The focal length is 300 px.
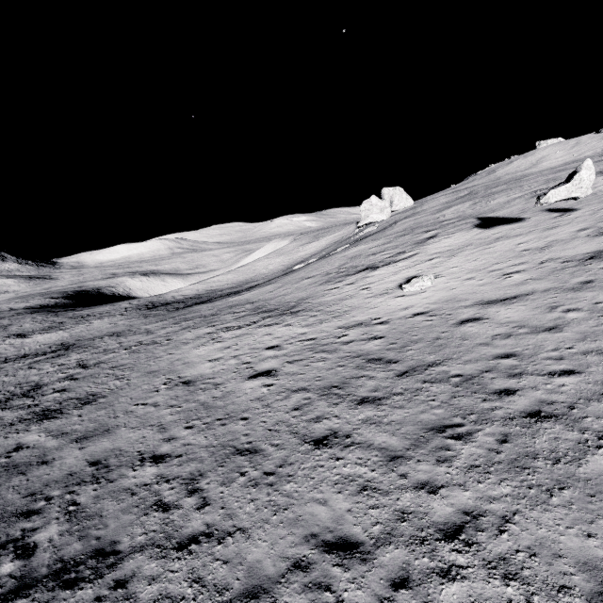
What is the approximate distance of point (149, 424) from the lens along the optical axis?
12.9m

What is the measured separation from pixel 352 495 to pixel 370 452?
1.33 m

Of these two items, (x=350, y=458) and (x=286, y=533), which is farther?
(x=350, y=458)

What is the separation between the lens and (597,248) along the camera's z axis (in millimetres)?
15453

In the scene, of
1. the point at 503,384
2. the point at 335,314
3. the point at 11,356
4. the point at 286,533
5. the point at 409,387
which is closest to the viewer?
the point at 286,533

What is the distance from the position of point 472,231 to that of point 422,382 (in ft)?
69.0

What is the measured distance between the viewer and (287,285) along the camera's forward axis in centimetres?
3266

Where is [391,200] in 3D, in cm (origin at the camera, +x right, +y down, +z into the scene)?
(2186, -2461, 7325)

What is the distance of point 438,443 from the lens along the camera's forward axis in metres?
7.88

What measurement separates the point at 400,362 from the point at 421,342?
1647mm

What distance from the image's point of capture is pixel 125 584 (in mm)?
6473

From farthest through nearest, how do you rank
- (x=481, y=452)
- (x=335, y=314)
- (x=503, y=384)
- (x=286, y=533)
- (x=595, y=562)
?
1. (x=335, y=314)
2. (x=503, y=384)
3. (x=481, y=452)
4. (x=286, y=533)
5. (x=595, y=562)

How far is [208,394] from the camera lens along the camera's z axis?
14180 millimetres

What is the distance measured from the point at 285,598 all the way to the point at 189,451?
600 centimetres

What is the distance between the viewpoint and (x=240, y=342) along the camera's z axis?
2003cm

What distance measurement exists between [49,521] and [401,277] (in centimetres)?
2132

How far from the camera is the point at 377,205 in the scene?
66.5 metres

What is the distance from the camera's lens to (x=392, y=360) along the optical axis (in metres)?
12.4

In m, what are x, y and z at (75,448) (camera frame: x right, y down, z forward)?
(-9.29, 6.03, 12.41)

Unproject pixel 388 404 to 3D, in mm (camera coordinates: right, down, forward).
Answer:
(2852, 3376, 9867)

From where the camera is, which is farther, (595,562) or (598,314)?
(598,314)

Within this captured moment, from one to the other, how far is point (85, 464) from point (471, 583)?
1245cm

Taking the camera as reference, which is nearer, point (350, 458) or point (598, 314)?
point (350, 458)
